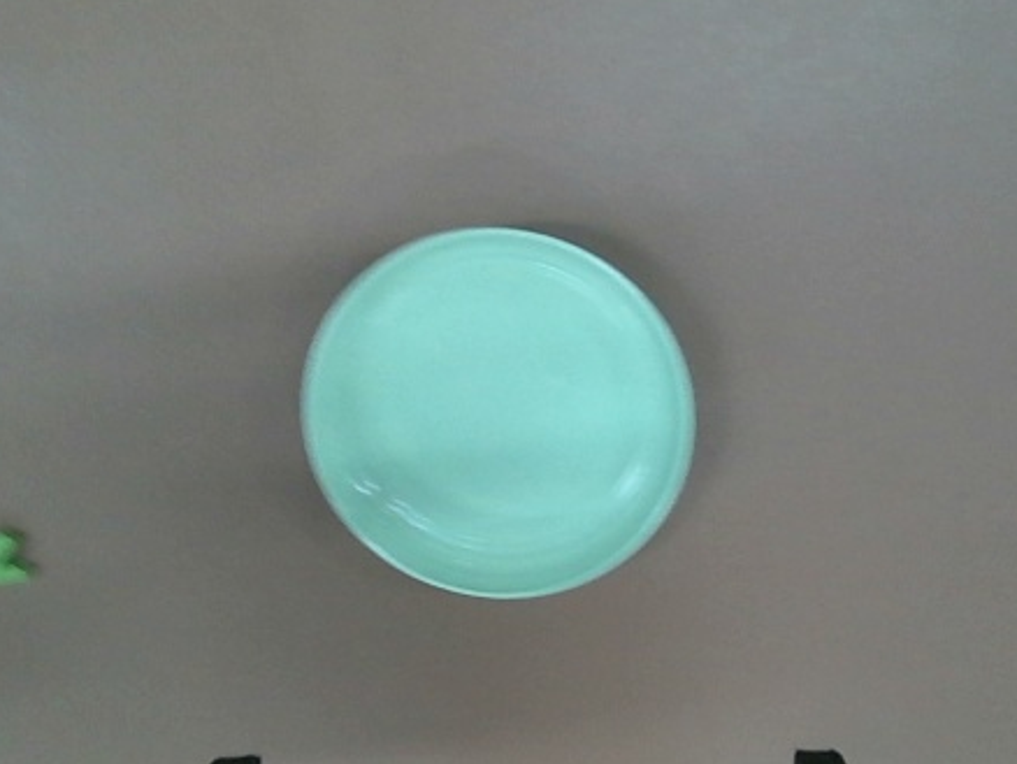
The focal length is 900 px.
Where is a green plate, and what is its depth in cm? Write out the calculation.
Position in the image: (502, 416)
Edges: (303, 414), (693, 414)
Apparent span = 693 - 303 = 390 px
True span ≈ 19.9 cm
Distance from the camera = focal length * true span / apparent span = 900 * 19.9 / 390 = 45.9 cm
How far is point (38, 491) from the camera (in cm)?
50.8
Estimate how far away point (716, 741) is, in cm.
55.0
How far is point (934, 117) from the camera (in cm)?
43.2
